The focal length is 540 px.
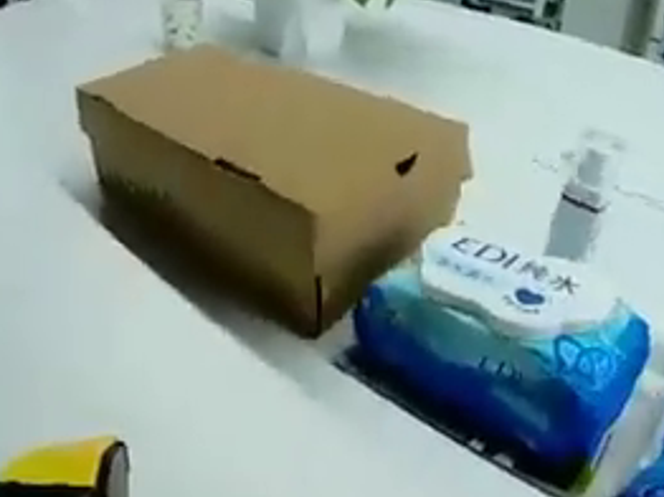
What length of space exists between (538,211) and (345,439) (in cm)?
27.5

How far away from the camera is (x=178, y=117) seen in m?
0.358

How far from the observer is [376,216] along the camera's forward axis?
29.9cm

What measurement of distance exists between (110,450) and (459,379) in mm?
191

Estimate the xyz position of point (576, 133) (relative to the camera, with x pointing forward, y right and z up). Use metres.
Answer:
(0.574, 0.287, 0.135)

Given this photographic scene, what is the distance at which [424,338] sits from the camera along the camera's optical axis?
0.266 meters

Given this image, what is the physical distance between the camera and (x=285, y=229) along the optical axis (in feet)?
0.944

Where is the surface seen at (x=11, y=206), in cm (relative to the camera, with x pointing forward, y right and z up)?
(43.0, -29.8, 3.2)

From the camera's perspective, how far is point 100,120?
0.400 meters

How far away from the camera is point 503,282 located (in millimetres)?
256

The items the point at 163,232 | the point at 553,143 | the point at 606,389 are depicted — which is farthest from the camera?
the point at 553,143

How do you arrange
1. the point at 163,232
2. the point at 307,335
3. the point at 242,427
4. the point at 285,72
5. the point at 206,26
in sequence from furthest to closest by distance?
the point at 206,26, the point at 285,72, the point at 163,232, the point at 307,335, the point at 242,427

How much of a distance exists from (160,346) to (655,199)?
1.499ft

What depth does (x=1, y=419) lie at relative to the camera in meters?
0.256

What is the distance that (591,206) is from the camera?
289mm

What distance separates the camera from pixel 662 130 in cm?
60.3

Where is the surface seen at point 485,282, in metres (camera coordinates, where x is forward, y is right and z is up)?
(0.258, 0.076, -0.018)

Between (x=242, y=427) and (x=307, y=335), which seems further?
(x=307, y=335)

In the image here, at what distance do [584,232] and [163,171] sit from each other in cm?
28.0

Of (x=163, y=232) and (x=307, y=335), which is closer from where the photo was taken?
(x=307, y=335)

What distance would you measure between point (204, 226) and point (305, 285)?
0.309ft

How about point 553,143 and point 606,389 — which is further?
point 553,143
